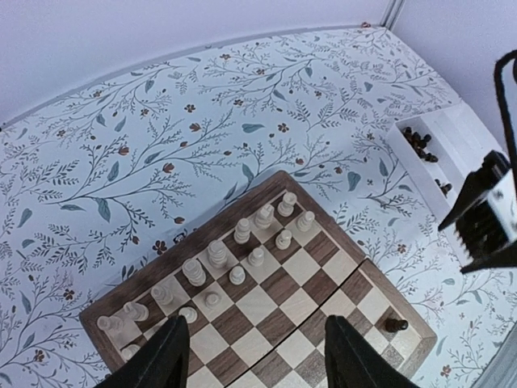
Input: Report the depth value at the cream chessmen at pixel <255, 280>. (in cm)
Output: 26.4 cm.
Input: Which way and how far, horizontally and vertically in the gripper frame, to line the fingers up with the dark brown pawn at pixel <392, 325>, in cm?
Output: 14.6 cm to the right, then 15.1 cm down.
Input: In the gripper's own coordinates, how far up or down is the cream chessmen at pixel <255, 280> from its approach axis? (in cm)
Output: 10.8 cm down.
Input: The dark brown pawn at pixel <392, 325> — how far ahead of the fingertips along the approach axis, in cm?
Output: 10.0 cm.
